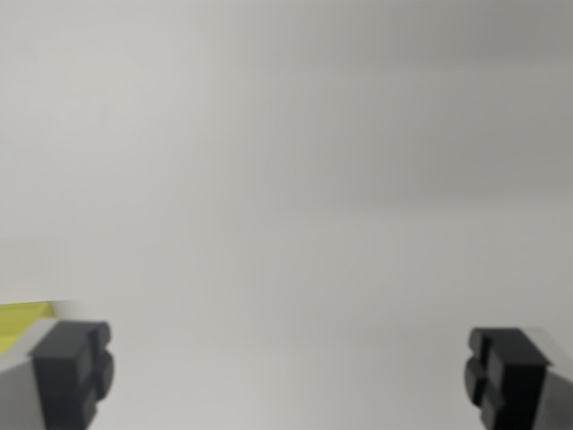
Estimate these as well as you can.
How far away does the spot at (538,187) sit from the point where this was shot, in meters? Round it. 0.39 meters.
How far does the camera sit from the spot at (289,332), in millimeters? 445 millimeters.
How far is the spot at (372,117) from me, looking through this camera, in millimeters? 367 millimeters.
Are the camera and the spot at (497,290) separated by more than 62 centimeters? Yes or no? No.
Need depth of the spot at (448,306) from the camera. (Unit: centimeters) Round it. 43 centimeters.
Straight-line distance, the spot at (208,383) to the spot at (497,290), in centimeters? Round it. 30 centimeters.
